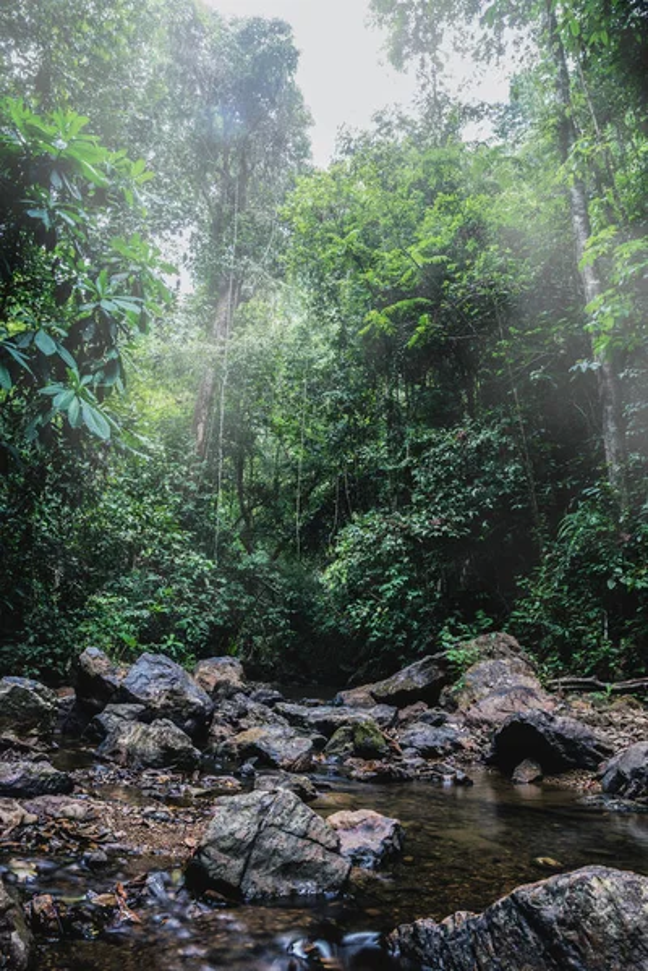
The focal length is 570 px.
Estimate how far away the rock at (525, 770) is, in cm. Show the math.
Edges: (511, 775), (543, 775)
True size ≈ 32.4 cm
Apparent size = 543 - 511 = 32 px
Depth = focal length * true size / apparent size = 570 * 32.4 / 32 = 577.1 cm
